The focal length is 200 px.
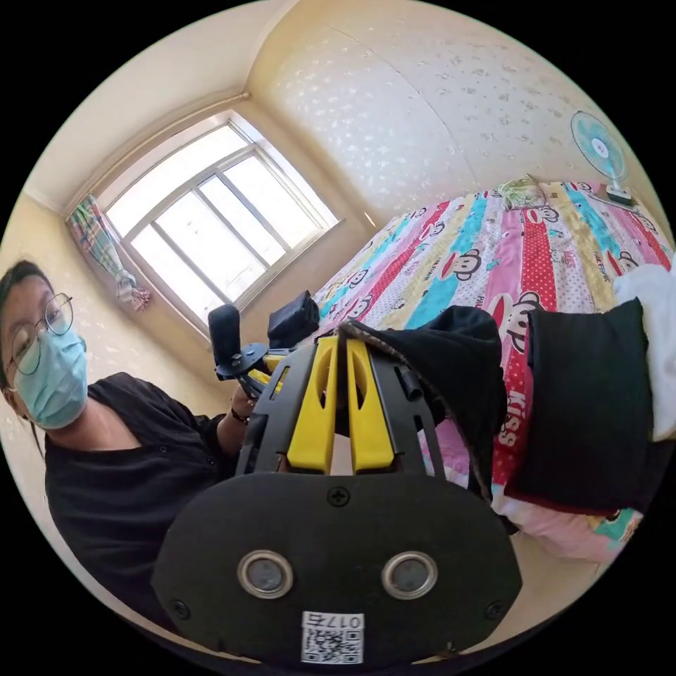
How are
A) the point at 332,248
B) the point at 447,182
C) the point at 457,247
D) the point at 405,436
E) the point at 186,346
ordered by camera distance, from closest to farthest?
the point at 405,436
the point at 457,247
the point at 447,182
the point at 186,346
the point at 332,248

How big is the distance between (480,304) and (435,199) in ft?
4.172

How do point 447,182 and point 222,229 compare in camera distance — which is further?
point 222,229

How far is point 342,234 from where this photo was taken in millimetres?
1707

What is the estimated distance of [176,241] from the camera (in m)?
1.203

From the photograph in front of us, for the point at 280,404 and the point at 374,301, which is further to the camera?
the point at 374,301

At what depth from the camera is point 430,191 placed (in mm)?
1108

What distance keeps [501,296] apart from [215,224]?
78.89 inches

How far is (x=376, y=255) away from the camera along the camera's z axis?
114.2 centimetres

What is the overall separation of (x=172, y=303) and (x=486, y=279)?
1.978 meters

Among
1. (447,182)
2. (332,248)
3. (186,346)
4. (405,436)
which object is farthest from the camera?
(332,248)

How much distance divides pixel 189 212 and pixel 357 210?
1.604 meters

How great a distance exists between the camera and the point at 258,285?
1582mm

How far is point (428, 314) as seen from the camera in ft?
1.747

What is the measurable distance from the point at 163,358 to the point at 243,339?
2.146 feet

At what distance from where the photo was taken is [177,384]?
101.5cm

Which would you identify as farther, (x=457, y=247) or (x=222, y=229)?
(x=222, y=229)

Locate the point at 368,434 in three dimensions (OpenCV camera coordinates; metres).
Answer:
(0.011, 0.032, 0.066)

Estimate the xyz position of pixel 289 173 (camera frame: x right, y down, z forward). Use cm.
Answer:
(-48.0, -164.5, 143.7)

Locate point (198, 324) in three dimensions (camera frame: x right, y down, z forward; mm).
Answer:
(-1170, -169, 1402)

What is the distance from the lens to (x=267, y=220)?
5.129ft

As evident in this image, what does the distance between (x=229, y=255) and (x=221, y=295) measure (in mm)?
356

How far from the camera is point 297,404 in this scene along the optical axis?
76mm
